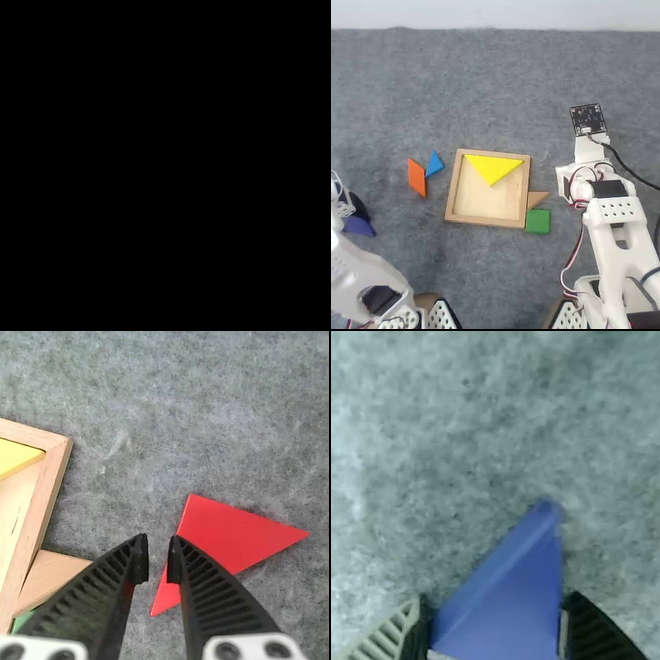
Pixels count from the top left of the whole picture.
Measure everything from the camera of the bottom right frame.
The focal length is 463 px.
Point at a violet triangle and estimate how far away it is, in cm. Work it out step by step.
Position in the image: (514, 586)
Edges: (455, 593), (560, 597)
Apparent size = sqrt((560 - 455)**2 + (597 - 593)**2) = 105 px
True size ~ 2.6 cm
Distance = focal length * true size / apparent size = 463 * 2.6 / 105 = 11.5 cm
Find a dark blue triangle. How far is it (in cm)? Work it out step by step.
Position in the image: (510, 613)
Edges: (455, 593), (560, 597)
Apparent size = sqrt((560 - 455)**2 + (597 - 593)**2) = 105 px
True size ~ 2.6 cm
Distance = focal length * true size / apparent size = 463 * 2.6 / 105 = 11.5 cm
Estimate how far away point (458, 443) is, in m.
0.091
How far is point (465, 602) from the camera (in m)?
0.111
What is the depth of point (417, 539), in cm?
10.5
